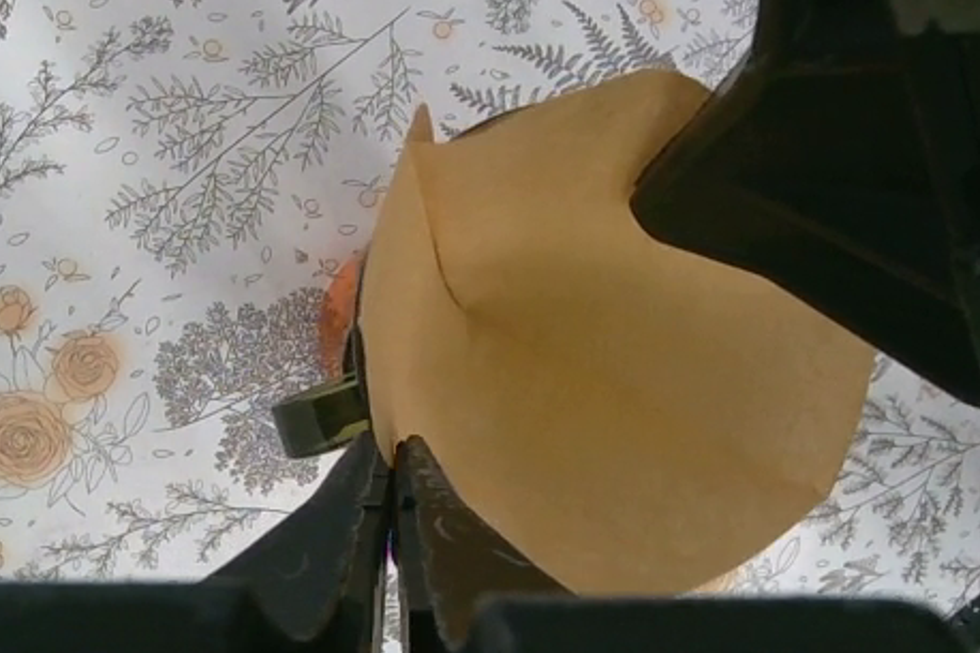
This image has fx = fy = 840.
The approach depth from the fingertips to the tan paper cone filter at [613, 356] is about 3.5 cm.
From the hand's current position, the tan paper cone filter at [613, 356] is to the right.
